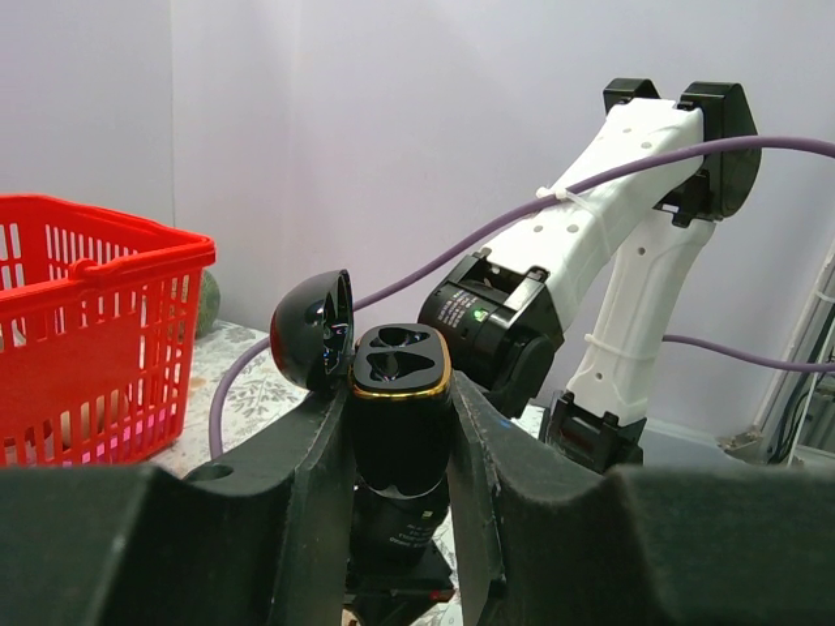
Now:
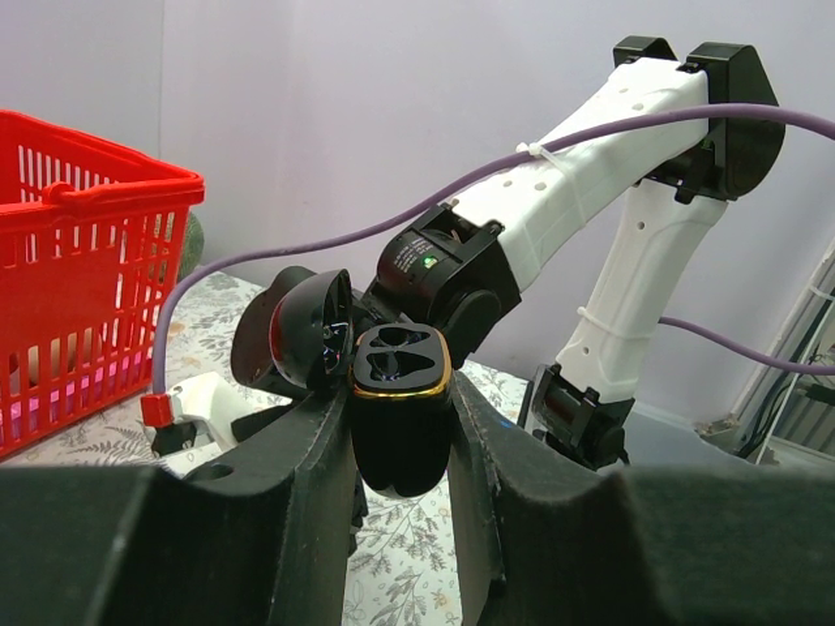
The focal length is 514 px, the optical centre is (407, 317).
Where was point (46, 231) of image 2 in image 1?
[73, 304]
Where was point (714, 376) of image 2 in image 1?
[731, 389]
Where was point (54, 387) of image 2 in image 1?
[85, 449]
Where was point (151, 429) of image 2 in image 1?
hidden
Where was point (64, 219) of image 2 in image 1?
[89, 292]
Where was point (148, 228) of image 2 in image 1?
[165, 292]
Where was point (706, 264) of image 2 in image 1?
[709, 278]
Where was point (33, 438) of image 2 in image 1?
hidden
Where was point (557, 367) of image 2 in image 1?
[570, 395]
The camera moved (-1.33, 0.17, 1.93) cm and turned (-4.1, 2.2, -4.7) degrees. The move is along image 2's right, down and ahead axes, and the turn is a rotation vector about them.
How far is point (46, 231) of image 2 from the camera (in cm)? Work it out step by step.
Same point in image 1: (73, 304)
Lens distortion: small
Without the rotation = (73, 304) rotated by (4.1, -2.2, 4.7) degrees = (46, 237)
Parallax in y = 237 - 231 = 6 px, too small to triangulate
Depth ~ 37.4 cm
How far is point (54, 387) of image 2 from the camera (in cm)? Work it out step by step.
Same point in image 1: (85, 449)
Lens distortion: small
Without the rotation = (85, 449) rotated by (4.1, -2.2, 4.7) degrees = (53, 386)
Parallax in x = 53 - 54 = -1 px, too small to triangulate
Depth ~ 45.0 cm
